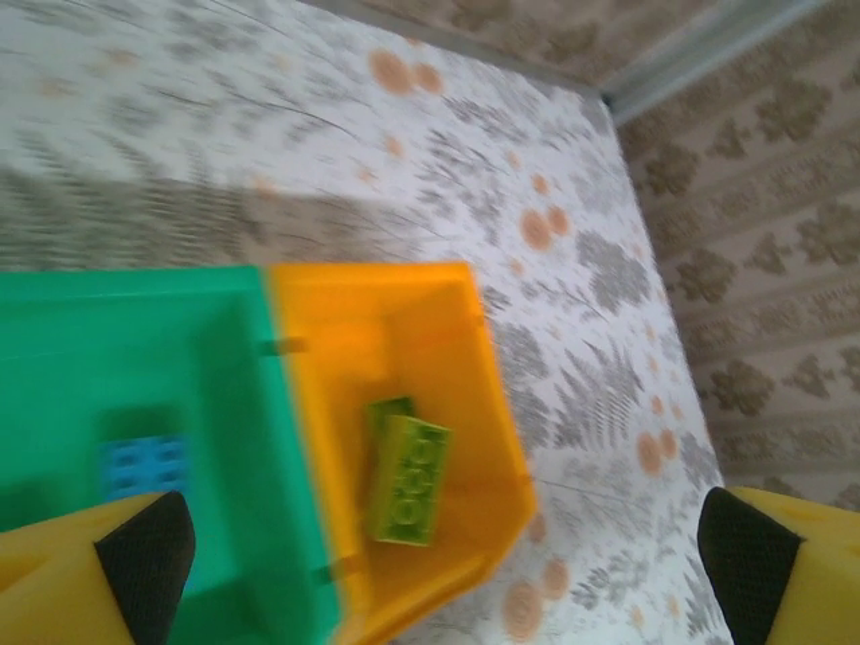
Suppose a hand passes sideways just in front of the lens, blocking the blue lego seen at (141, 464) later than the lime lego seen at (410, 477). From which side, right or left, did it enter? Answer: right
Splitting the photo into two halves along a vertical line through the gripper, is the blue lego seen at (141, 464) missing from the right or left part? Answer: right
